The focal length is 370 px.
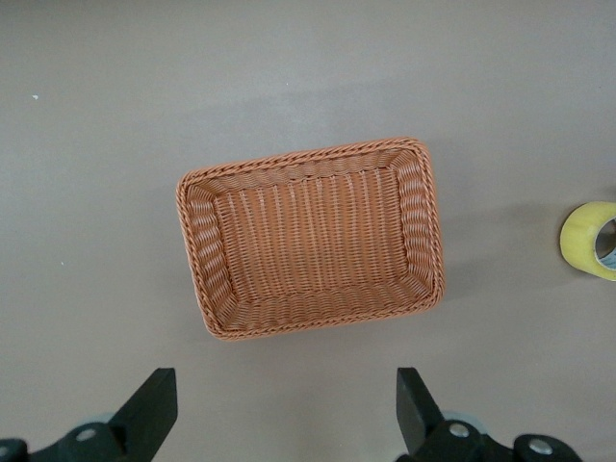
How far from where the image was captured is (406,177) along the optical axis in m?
0.530

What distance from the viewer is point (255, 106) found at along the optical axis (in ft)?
1.748

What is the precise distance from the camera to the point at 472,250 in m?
0.573

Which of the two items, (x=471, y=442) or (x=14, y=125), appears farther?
(x=14, y=125)

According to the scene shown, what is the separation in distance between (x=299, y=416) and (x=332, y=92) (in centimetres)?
51.1

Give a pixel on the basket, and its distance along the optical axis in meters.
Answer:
(308, 159), 0.483 meters

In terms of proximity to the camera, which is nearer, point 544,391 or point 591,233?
point 591,233

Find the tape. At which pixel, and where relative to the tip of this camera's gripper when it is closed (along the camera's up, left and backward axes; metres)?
(589, 242), offset (0.053, -0.405, -0.360)

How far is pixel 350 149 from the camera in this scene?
48.6 centimetres

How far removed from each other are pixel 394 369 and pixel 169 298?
1.225 ft

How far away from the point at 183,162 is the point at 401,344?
0.438m

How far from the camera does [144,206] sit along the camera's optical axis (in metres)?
0.553

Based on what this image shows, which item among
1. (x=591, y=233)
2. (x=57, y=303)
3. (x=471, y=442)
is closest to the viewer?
(x=471, y=442)

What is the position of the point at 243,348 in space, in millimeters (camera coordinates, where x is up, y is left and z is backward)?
(-181, 107, -592)

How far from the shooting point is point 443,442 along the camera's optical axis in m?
0.099

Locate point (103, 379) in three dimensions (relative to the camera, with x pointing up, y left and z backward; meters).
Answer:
(-0.233, 0.335, -0.597)

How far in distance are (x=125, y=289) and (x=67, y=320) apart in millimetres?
107

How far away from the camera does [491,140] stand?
0.547 meters

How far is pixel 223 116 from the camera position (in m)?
0.535
